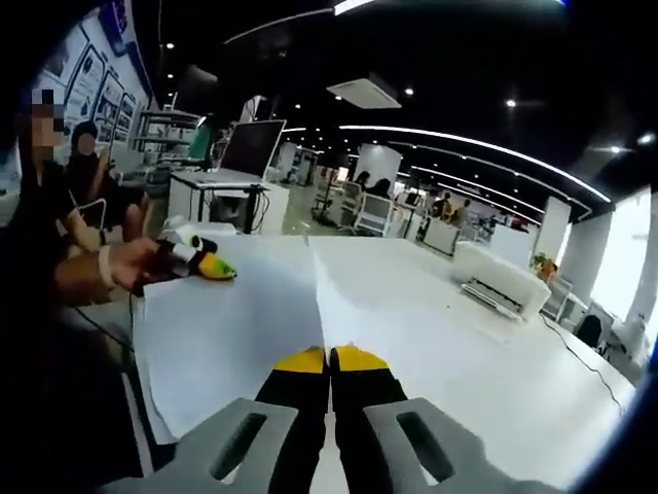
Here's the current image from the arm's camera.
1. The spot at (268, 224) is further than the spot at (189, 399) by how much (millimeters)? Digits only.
2046
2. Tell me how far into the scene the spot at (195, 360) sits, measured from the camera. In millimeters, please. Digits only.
191
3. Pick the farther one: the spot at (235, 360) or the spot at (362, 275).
spot at (362, 275)
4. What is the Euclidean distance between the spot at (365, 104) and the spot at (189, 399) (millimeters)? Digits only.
4141
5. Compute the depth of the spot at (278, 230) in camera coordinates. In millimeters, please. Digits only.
2272
